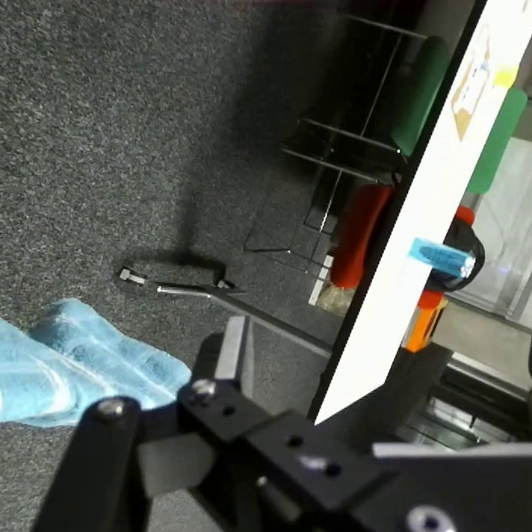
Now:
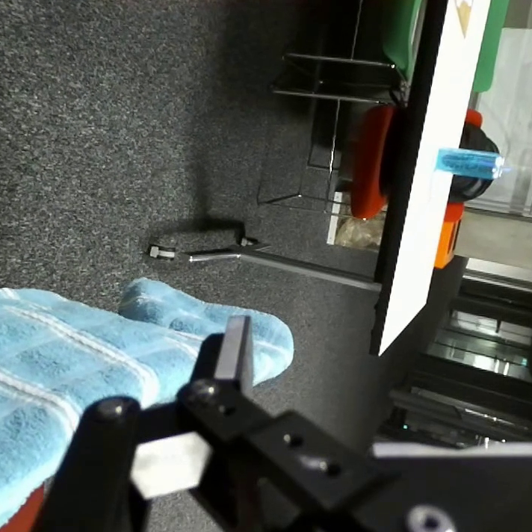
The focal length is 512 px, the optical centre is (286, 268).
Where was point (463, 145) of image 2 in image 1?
[449, 238]
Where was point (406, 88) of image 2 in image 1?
[402, 174]
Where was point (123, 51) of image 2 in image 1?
[139, 83]
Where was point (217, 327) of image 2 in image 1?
[118, 362]
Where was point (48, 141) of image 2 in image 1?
[42, 149]
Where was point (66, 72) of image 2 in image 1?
[78, 90]
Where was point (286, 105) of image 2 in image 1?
[292, 164]
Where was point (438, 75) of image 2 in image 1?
[423, 169]
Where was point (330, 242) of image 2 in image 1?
[312, 302]
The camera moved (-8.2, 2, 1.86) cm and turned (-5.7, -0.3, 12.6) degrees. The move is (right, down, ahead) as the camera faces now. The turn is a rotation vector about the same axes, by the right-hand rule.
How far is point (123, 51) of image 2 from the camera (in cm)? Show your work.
Same point in image 1: (139, 83)
Lens distortion: small
Corrected for the turn = (139, 83) rotated by (5.7, 0.3, -12.6) degrees = (92, 62)
Disparity in x = 92 - 123 = -31 px
Pixels from centre = 92 - 286 = -194 px
Depth = (focal length * move right - pixels from centre * move ahead) / disparity = (512 * (-8.2) - (-194) * 1.86) / (-31) = (-4198.4 - (-360.84)) / (-31) = -3837.56 / (-31) = 123.8 cm
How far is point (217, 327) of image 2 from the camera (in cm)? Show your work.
Same point in image 1: (118, 362)
Lens distortion: small
Corrected for the turn = (118, 362) rotated by (5.7, 0.3, -12.6) degrees = (142, 344)
Disparity in x = 142 - 217 = -75 px
Pixels from centre = 142 - 286 = -144 px
Depth = (focal length * move right - pixels from centre * move ahead) / disparity = (512 * (-8.2) - (-144) * 1.86) / (-75) = (-4198.4 - (-267.84)) / (-75) = -3930.56 / (-75) = 52.4 cm
